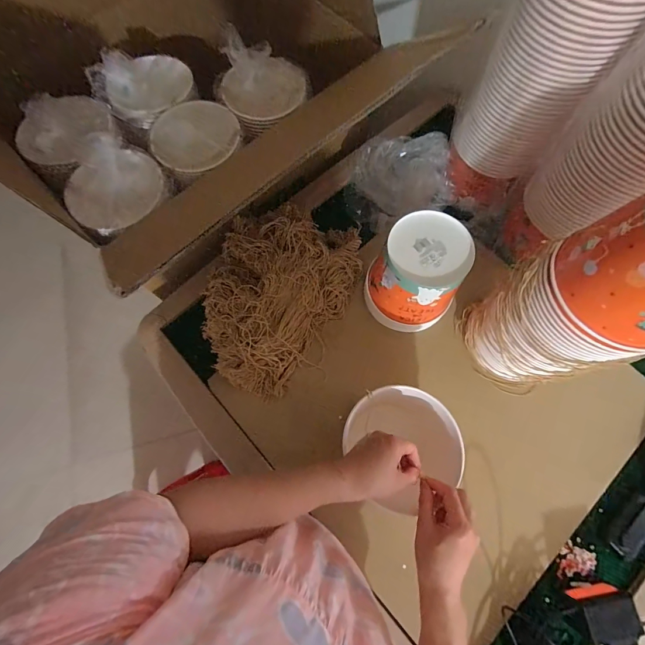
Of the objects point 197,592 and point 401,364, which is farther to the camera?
point 401,364

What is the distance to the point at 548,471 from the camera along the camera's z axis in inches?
22.44

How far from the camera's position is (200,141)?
60.5 centimetres

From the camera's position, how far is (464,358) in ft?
2.013

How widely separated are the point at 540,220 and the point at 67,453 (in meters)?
1.808

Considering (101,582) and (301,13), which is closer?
(101,582)

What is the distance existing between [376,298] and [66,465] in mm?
1550

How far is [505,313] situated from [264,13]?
622 mm

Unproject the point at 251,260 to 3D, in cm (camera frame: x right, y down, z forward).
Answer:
(-13.4, -11.7, 63.1)

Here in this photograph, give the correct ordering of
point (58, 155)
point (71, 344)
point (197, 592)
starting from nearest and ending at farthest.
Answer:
point (197, 592), point (58, 155), point (71, 344)

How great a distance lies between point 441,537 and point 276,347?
353mm

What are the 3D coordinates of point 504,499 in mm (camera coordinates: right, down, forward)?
(301, 291, 562)

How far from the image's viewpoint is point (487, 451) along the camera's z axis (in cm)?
58.2

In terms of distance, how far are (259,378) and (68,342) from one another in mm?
1402

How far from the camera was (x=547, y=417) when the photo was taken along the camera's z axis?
1.951 feet

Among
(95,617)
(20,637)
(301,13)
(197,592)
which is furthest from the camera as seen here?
(301,13)

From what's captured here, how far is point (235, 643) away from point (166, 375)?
0.473m

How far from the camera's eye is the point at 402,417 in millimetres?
599

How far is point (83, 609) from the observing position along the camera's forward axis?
18.9cm

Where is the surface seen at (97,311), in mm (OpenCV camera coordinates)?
(-1061, -52, 1589)

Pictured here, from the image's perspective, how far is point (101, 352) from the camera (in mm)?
1677

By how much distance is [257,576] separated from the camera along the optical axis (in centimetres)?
28.4
